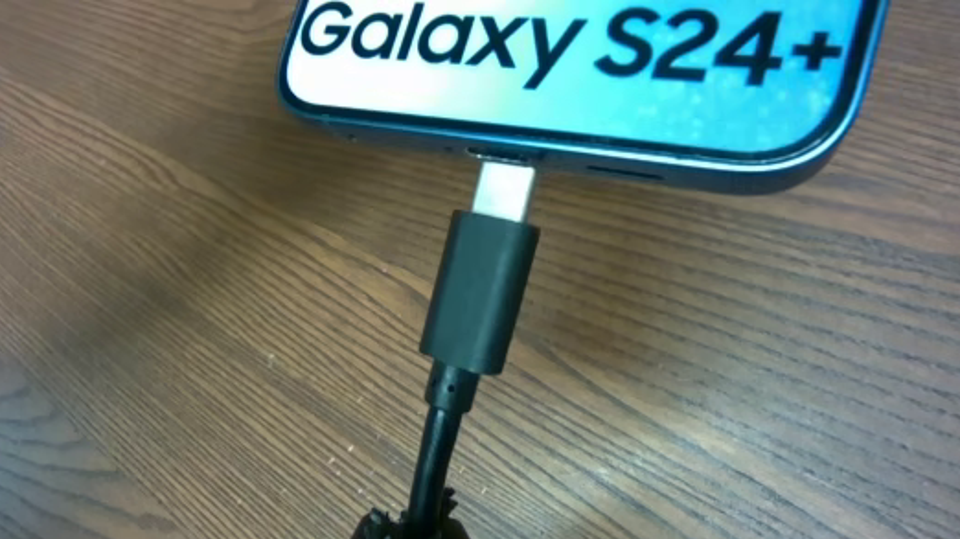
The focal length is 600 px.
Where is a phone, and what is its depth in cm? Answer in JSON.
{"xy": [699, 92], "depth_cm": 6.7}
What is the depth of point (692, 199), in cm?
25.9
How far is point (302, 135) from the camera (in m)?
0.345
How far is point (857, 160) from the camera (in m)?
0.242
